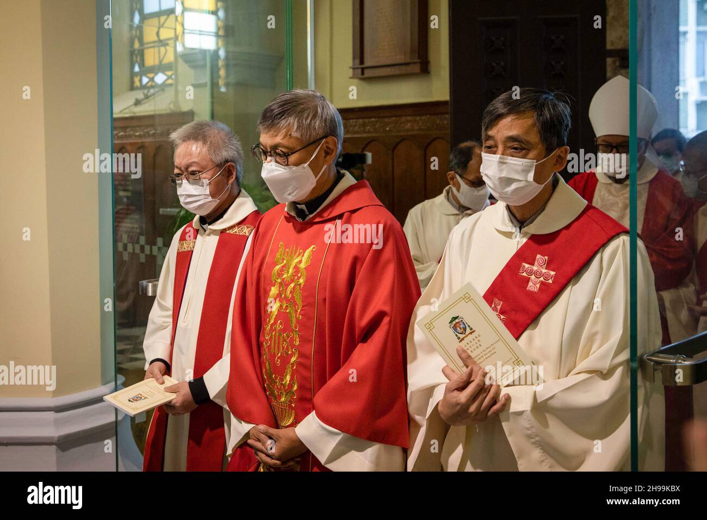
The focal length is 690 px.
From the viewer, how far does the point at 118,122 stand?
2.95 m

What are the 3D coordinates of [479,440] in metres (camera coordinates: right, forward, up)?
(0.35, 1.90, -0.50)

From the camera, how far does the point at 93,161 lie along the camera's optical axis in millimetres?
3562

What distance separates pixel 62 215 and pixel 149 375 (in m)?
1.38

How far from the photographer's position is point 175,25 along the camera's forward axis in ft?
10.7

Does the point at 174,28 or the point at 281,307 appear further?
the point at 174,28

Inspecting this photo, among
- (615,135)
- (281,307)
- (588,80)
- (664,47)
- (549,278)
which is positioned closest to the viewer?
(664,47)

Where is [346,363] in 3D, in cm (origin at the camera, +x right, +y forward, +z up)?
(-2, 201, -30)

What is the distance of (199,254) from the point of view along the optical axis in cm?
266

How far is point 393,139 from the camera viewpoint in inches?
208

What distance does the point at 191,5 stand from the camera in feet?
11.0

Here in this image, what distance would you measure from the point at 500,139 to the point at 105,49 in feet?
8.49

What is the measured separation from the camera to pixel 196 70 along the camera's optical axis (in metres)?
3.39

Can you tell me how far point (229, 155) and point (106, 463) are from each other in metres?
1.92

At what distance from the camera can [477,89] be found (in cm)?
456

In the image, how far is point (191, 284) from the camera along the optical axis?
2652 mm

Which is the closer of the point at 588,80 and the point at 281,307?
the point at 281,307

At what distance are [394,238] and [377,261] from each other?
3.6 inches

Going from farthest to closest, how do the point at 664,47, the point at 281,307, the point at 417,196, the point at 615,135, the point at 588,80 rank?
the point at 417,196, the point at 588,80, the point at 615,135, the point at 281,307, the point at 664,47

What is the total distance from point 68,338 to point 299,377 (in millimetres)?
1944

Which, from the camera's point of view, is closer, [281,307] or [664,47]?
[664,47]

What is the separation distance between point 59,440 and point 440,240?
219 cm

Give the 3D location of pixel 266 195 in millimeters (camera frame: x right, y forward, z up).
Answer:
(-460, 3674, 345)
